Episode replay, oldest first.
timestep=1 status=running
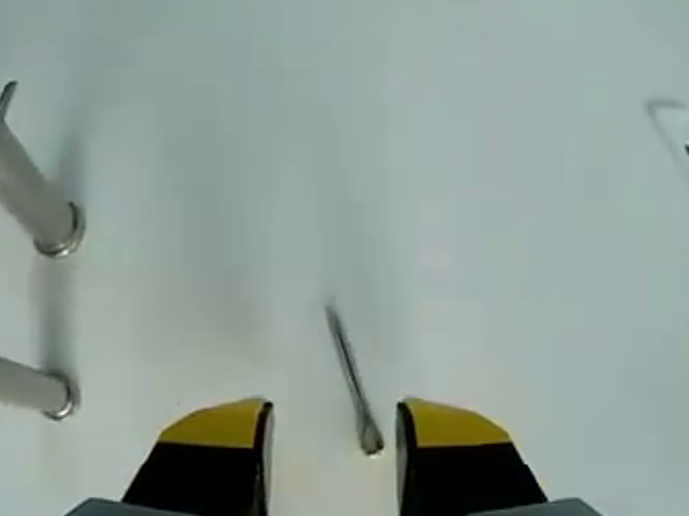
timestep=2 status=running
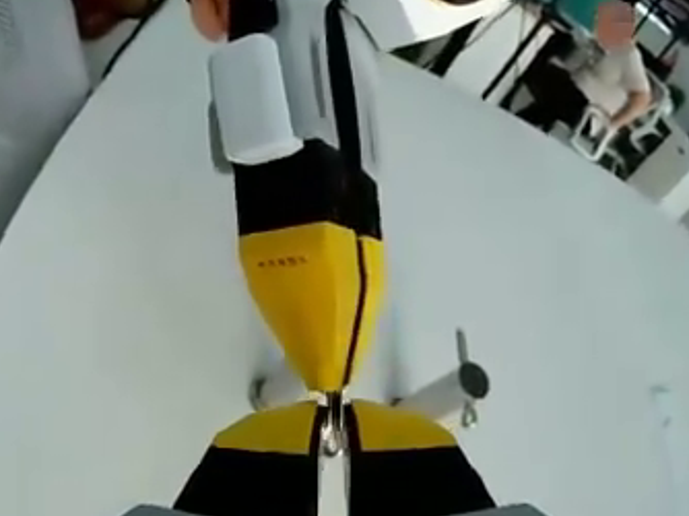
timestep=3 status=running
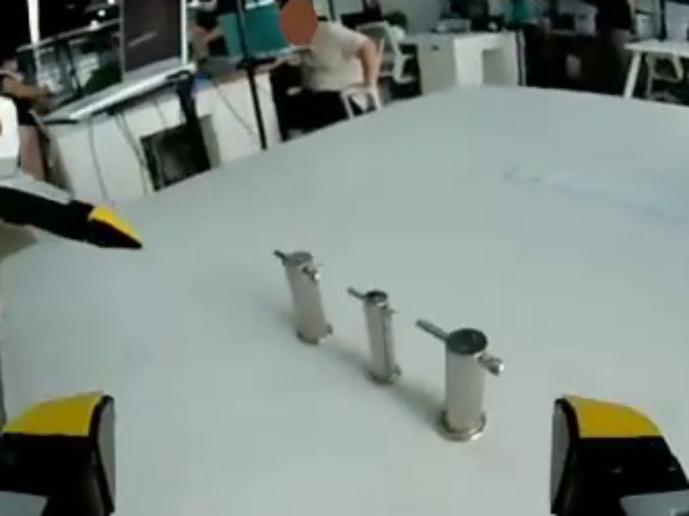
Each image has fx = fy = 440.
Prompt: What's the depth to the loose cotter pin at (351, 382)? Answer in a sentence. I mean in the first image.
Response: The depth is 14.4 centimeters.

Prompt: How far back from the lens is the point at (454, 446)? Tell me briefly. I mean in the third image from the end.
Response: Somewhere near 8.7 centimeters.

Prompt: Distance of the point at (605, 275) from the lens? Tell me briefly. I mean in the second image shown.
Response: Maybe 45.8 centimeters.

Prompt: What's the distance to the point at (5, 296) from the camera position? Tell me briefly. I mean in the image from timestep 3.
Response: Depth: 40.5 centimeters.

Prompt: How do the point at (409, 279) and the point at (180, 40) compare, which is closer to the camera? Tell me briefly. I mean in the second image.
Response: The point at (409, 279), I think.

